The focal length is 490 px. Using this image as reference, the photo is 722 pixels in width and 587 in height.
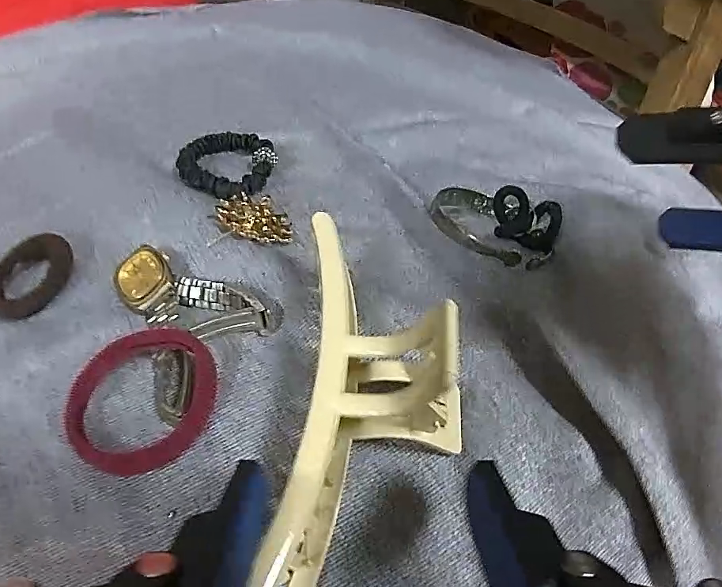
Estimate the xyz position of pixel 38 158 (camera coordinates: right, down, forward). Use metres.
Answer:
(-0.218, -0.098, 0.269)

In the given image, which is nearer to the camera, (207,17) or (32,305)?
(32,305)

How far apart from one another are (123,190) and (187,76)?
0.18 m

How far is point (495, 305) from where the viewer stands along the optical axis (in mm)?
195

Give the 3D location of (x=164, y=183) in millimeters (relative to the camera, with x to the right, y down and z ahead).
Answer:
(-104, -60, 240)

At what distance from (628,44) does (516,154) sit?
45.8 centimetres

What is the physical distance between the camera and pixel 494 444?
0.491ft

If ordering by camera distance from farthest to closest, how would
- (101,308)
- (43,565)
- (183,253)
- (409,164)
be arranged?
1. (409,164)
2. (183,253)
3. (101,308)
4. (43,565)

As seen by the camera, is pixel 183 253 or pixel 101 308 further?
pixel 183 253

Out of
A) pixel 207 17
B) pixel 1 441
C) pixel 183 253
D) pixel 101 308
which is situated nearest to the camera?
pixel 1 441

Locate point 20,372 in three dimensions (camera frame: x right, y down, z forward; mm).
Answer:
(-135, 27, 156)

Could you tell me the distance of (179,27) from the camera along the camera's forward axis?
478 mm

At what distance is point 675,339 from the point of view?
0.637ft

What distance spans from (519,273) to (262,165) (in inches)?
5.55

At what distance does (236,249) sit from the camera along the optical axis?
204 mm

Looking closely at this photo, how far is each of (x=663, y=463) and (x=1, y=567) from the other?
0.761 feet

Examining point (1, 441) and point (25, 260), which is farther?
point (25, 260)

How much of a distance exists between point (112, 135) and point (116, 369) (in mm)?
199

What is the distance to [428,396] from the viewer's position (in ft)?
0.39

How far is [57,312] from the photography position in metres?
0.18

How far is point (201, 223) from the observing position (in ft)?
0.71

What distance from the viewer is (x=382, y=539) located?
0.422ft
